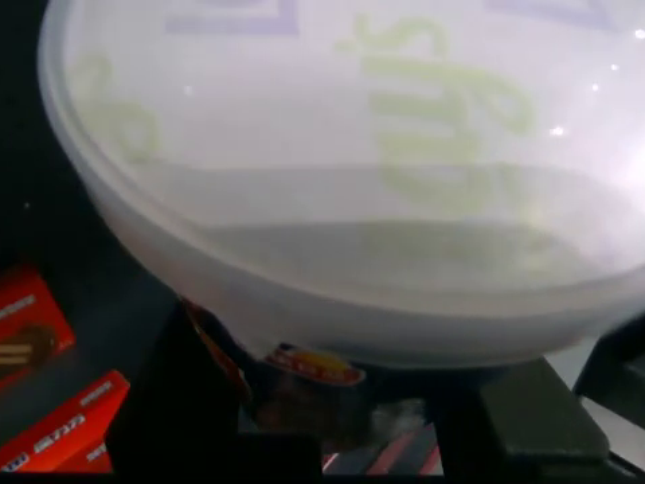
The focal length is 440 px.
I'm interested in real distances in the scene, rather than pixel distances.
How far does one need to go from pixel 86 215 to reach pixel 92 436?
0.800 feet

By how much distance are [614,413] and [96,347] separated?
597mm

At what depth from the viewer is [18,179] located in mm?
375

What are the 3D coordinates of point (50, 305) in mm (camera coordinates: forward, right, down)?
(399, -257, 60)

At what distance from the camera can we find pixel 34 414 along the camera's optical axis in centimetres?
39.1

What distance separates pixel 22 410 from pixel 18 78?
11.68 inches

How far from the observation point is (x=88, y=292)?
0.486 meters

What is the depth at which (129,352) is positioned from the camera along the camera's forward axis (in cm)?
45.6

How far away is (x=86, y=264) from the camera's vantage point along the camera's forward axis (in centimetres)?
47.0

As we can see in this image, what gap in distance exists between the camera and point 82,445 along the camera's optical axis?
0.274 m

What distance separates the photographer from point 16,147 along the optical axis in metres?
0.363

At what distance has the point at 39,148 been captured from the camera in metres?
0.379

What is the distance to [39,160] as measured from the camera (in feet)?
1.255

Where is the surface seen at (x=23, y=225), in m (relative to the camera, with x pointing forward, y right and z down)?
(0.398, -0.282, -0.016)

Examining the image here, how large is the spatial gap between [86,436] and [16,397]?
18.3cm

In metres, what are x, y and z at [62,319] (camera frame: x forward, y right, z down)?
(0.416, -0.255, 0.076)
